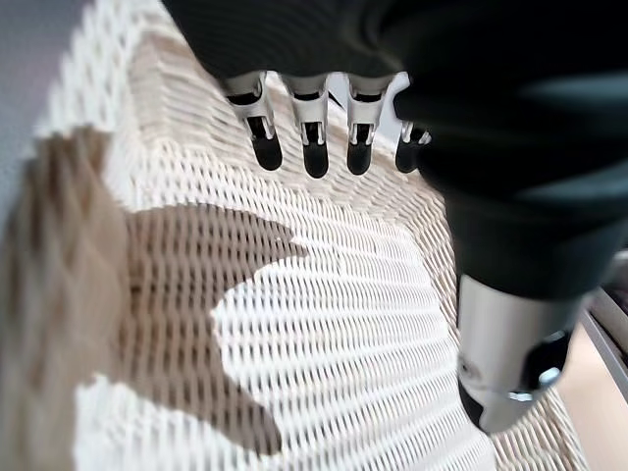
What's the depth of the spot at pixel (77, 165) in this frame?
[A] 6 centimeters [B] 12 centimeters [C] 24 centimeters [D] 50 centimeters
[B]
Please identify which of the spot at pixel (85, 141) and the spot at pixel (159, 213) is nearest the camera.
[A] the spot at pixel (159, 213) [B] the spot at pixel (85, 141)
[B]
Where along the depth axis is the spot at pixel (404, 357), counting from the camera?
[A] 8 centimeters [B] 14 centimeters [C] 25 centimeters [D] 45 centimeters
[C]
Answer this for the image: the spot at pixel (193, 394) closer to the camera than the spot at pixel (547, 374)?
[A] No [B] Yes
[A]
How far away does the spot at pixel (100, 258) sit from the point where this was shot?
[A] 13 centimeters [B] 32 centimeters [C] 52 centimeters [D] 20 centimeters
[A]
How far is the spot at pixel (85, 141) from the spot at pixel (547, 374)?
[A] 37 centimeters [B] 17 centimeters [C] 4 centimeters [D] 8 centimeters
[B]
